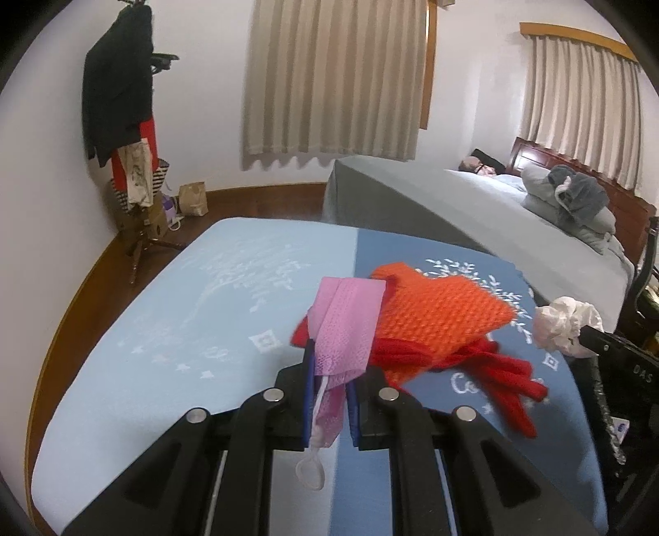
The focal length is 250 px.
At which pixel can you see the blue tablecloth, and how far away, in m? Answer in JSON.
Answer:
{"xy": [231, 297], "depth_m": 0.277}

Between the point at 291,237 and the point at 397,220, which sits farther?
the point at 397,220

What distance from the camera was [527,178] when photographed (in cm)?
117.8

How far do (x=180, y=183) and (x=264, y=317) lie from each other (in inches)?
77.23

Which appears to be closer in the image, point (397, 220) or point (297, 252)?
point (297, 252)

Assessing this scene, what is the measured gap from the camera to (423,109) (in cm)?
192.0

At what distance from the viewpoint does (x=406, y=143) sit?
6.534 ft

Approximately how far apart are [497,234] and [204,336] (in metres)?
0.82

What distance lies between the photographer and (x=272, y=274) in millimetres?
319

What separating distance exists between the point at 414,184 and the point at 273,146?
1194 mm

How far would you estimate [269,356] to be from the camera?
0.22 metres

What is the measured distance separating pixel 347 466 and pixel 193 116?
2.10 meters

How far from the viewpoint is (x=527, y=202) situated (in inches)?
49.33

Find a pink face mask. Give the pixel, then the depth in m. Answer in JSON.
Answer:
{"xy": [344, 322], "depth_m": 0.124}

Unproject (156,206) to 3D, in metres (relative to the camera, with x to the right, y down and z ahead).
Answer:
(-1.104, -0.471, 1.284)

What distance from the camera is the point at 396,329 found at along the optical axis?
0.21 meters

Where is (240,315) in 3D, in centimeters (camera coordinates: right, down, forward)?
(-9.4, 3.7, 25.5)

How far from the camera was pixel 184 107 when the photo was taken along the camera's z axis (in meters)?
1.30

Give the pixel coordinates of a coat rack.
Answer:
(124,124)

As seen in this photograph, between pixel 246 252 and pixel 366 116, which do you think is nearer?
pixel 246 252
